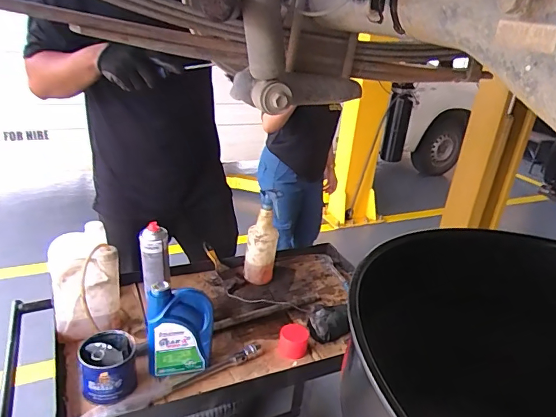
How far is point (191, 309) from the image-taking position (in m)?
0.841

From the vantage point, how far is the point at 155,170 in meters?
1.127

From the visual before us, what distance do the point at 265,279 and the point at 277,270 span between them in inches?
3.29

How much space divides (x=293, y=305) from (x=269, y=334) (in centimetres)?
12.7

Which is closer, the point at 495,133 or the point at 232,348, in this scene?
the point at 232,348

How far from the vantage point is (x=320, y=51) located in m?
0.608

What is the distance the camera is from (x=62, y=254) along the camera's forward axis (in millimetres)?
895

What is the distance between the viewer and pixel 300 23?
1.890 ft

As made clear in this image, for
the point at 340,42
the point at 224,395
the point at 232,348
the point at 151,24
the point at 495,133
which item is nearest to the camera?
the point at 151,24

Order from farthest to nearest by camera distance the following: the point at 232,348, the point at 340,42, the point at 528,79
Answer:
the point at 232,348 > the point at 340,42 > the point at 528,79

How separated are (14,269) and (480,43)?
2.360 metres

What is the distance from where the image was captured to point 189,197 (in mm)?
1184

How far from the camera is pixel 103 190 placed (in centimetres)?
113.0

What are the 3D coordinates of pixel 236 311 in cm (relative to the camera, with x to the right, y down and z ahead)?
(-10.1, 25.3, 106.5)

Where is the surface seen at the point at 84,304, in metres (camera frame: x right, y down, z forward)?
(-0.394, 0.194, 0.879)

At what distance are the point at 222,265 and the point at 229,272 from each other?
0.030 meters

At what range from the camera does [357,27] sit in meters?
0.525

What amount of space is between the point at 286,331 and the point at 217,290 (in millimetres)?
259

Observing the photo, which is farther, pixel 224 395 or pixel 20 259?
pixel 20 259

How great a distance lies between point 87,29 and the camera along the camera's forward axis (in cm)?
47.5

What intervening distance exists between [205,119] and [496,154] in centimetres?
176.7

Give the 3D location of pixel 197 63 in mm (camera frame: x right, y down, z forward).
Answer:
(-153, -274, 818)

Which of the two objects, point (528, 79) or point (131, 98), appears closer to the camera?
point (528, 79)
